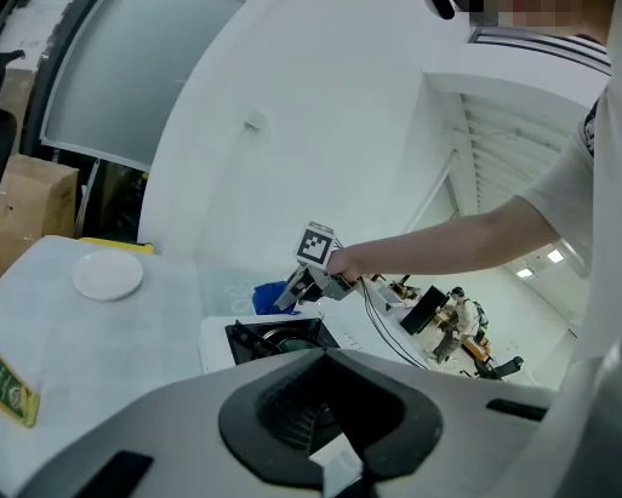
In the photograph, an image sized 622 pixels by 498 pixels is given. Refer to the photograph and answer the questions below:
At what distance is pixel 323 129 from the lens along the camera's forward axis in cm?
98.5

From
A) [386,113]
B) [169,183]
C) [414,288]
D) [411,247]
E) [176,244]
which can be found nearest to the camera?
[411,247]

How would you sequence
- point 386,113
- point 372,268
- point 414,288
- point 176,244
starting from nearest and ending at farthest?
point 372,268, point 176,244, point 386,113, point 414,288

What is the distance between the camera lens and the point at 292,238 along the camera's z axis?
130.9cm

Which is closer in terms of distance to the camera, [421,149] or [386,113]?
[386,113]

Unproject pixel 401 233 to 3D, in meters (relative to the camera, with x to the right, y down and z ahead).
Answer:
(1.090, -0.201, 2.046)

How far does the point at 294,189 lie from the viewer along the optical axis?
112.0 cm

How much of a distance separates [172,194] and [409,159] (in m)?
1.776

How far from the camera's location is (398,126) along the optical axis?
1.195 m

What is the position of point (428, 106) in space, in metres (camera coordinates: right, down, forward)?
(0.996, -1.277, 1.197)

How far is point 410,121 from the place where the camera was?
1.216 meters

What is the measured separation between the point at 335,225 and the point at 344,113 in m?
0.803

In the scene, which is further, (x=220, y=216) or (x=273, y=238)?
(x=273, y=238)

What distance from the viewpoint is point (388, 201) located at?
1.608 metres

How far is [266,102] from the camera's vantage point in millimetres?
778

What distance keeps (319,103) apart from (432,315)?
11.874 feet

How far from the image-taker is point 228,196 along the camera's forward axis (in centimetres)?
95.5

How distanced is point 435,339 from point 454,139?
3.826 m

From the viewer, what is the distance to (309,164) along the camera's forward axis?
1073 millimetres

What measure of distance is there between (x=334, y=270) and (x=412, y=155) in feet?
5.462

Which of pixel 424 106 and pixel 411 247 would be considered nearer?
pixel 411 247

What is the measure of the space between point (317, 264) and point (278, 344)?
0.153 metres

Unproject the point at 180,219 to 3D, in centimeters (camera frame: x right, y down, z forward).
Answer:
(-70.2, -16.3, 87.5)
